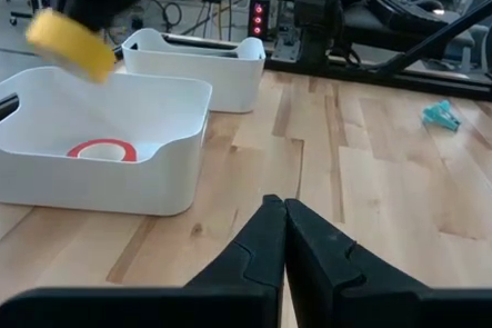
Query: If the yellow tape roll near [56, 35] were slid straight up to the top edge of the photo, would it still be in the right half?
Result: No
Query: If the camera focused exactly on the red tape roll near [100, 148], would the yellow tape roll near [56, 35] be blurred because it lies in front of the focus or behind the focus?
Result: In front of the focus
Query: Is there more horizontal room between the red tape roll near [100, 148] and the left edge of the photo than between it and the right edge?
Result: No
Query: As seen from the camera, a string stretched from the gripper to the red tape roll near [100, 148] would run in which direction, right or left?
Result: Left
